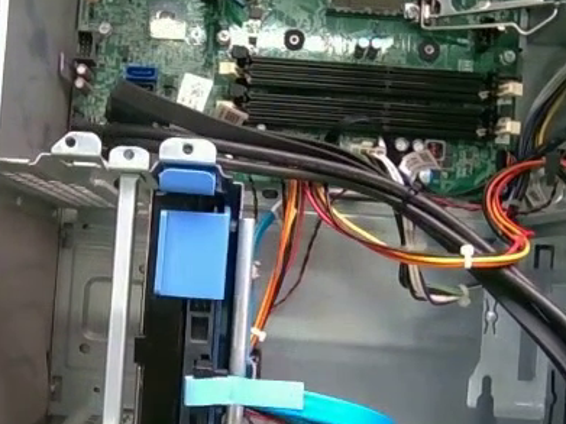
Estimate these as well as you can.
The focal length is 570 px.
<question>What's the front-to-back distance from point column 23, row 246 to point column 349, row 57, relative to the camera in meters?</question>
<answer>0.076 m</answer>
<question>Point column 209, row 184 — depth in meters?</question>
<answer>0.173 m</answer>
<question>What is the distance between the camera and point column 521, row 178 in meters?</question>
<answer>0.321 m</answer>
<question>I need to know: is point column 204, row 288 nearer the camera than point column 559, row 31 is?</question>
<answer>yes</answer>
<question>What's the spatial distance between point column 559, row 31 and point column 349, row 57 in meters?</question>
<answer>0.115 m</answer>
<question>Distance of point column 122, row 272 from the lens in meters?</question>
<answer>0.174 m</answer>
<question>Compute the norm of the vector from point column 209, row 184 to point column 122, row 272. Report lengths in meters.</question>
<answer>0.039 m</answer>
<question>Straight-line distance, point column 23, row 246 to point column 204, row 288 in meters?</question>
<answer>0.128 m</answer>
